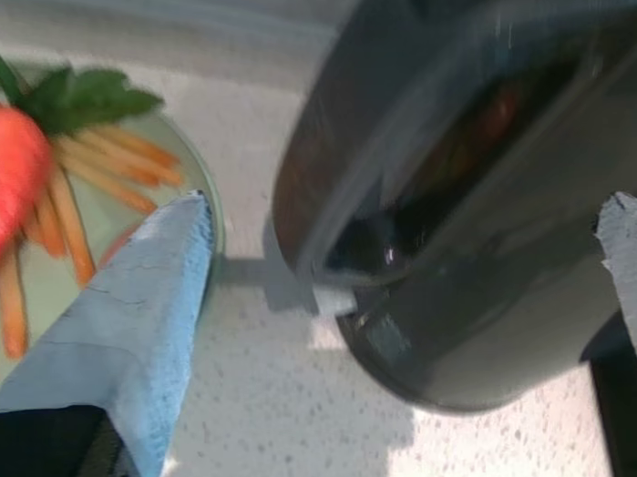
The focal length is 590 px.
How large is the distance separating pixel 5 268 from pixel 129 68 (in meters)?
0.149

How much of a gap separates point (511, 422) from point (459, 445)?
0.035 meters

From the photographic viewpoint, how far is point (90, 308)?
9.4 cm

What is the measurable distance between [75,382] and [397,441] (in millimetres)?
243

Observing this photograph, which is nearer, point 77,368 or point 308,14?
point 77,368

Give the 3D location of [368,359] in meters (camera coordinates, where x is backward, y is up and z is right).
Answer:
(-0.301, -0.061, 0.026)

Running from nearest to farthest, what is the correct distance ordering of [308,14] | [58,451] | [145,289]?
[58,451], [145,289], [308,14]

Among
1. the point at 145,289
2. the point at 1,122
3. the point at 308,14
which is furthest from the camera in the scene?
the point at 308,14

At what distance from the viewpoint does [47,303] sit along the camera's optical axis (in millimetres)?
299

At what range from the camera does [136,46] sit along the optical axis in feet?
1.196

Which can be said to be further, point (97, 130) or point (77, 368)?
point (97, 130)

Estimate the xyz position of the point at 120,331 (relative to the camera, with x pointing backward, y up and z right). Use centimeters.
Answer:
(-8.9, -1.4, -2.9)

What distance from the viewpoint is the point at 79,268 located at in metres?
0.306

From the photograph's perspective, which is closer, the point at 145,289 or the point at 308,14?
the point at 145,289

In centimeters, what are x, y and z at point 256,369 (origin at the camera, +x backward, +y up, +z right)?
(-29.7, -6.5, -3.0)

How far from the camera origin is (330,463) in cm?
28.4

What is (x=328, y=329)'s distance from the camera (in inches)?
12.39

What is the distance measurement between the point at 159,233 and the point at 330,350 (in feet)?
0.679

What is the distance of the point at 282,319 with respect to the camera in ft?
1.022

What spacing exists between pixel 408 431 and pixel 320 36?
23.6cm

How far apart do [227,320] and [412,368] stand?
0.097 meters

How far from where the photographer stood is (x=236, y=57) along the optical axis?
0.369 m

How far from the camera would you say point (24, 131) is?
0.929 feet
